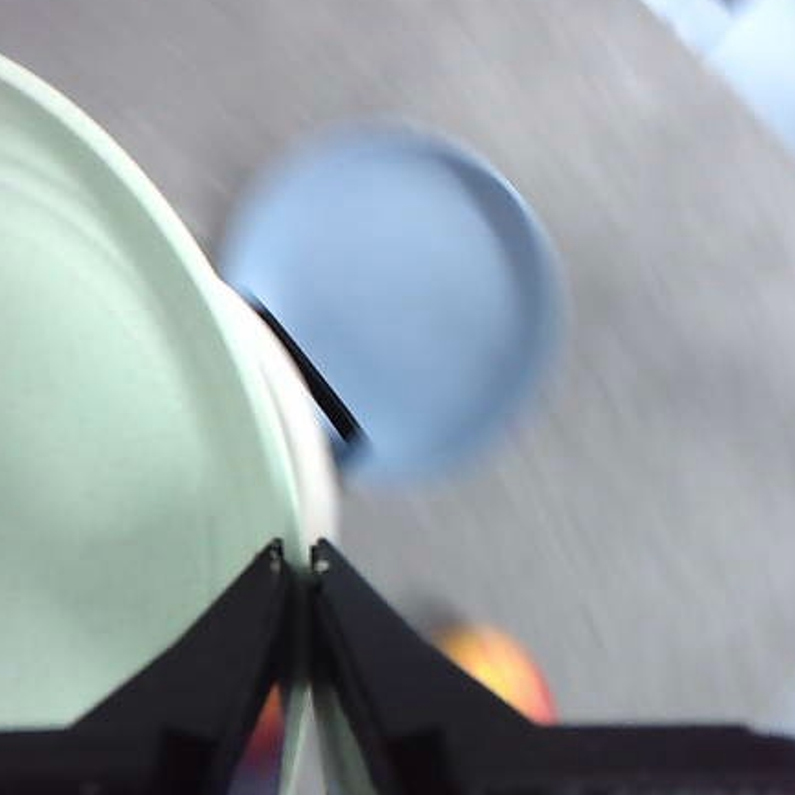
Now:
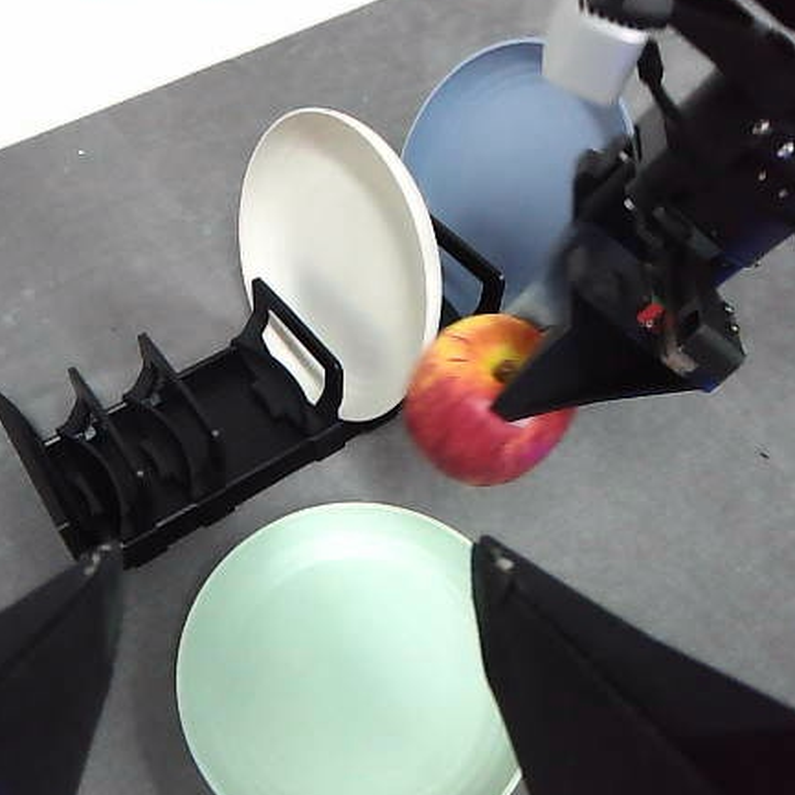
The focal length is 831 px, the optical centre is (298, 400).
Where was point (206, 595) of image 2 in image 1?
out of view
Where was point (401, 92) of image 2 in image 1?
[214, 52]
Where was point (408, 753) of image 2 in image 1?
out of view
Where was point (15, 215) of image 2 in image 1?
out of view
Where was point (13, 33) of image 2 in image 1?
out of view
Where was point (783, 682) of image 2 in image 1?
out of view
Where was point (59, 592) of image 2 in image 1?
on the gripper
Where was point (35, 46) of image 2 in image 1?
out of view
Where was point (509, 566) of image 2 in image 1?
on the gripper
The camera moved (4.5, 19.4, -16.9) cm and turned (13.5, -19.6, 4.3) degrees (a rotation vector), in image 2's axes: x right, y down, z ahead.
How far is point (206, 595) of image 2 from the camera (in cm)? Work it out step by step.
Match in image 1: out of view, so can't triangulate
Depth by eye: about 49.5 cm
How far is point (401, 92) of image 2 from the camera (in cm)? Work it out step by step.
Match in image 1: (214, 52)
Lens distortion: small
Without the rotation = (214, 52) rotated by (-13.5, 19.6, -4.3) degrees = (482, 258)
Disparity in y = 258 - 92 = 166 px
Pixels from centre = 258 - 400 = -142 px
Depth = (focal length * move down - pixels from centre * move ahead) / disparity = (831 * 19.4 - (-142) * (-16.9)) / 166 = (16121.4 - 2399.8) / 166 = 13721.6 / 166 = 82.7 cm
